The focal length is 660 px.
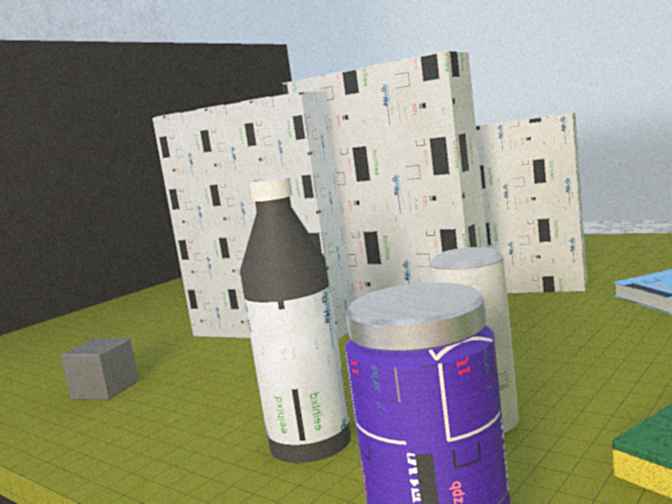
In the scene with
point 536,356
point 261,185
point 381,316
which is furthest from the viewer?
point 536,356

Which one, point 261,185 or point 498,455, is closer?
point 498,455

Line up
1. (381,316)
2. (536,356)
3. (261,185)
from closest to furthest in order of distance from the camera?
(381,316), (261,185), (536,356)

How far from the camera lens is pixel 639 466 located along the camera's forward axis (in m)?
0.39

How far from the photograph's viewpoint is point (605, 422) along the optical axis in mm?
477

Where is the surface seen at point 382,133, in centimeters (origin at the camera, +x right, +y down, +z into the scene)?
(5.1, -13.0, 71.8)

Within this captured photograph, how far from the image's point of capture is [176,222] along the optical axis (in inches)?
32.16

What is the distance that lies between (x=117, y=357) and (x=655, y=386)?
0.50 meters

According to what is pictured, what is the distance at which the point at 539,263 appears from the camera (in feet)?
2.67

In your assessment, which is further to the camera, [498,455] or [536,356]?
[536,356]

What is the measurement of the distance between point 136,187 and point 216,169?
0.46 m

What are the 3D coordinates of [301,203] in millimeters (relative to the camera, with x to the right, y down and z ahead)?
(-38, -54, 726)

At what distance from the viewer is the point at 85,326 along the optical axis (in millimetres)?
979

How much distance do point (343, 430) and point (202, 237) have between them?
38.4 cm

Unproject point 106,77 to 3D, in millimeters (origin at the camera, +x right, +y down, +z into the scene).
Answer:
(-393, -299, 1127)

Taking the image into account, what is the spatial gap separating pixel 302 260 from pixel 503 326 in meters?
0.15

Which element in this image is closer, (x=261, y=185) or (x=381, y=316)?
(x=381, y=316)

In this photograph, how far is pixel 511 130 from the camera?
0.79m

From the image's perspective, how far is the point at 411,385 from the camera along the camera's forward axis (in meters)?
0.28

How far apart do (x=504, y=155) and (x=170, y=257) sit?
0.68 m

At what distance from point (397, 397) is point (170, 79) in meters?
1.07

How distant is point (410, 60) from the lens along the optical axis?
26.76 inches

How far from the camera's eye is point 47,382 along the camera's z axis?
2.447ft
